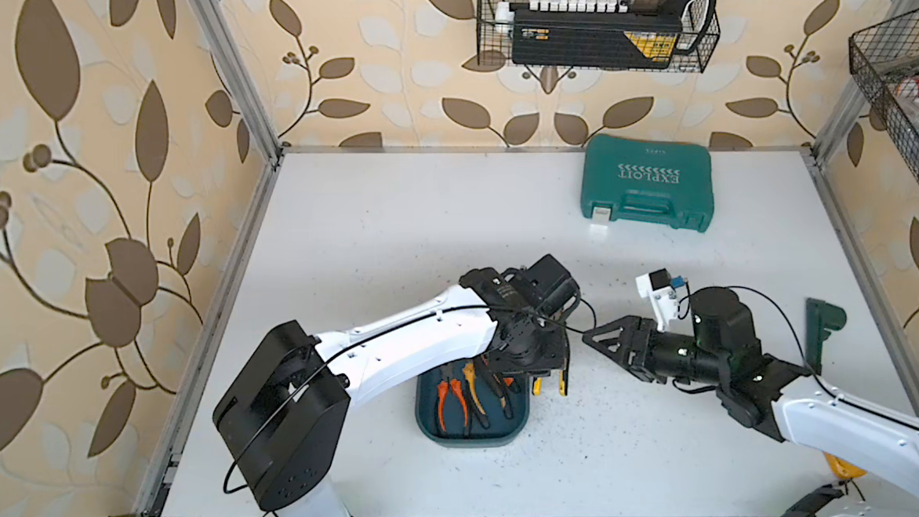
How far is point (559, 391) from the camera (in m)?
0.798
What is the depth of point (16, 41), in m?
0.638
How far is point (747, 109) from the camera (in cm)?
118.8
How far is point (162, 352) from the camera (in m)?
0.863
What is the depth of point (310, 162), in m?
1.234
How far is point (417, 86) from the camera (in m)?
1.145
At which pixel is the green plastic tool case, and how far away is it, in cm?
(623, 178), 112.2 cm
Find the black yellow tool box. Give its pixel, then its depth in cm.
(645, 35), 85.3 cm
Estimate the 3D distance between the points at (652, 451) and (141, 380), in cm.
76.3
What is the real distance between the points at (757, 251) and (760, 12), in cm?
42.6
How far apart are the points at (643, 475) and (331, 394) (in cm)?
56.4
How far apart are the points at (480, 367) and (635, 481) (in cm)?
27.6
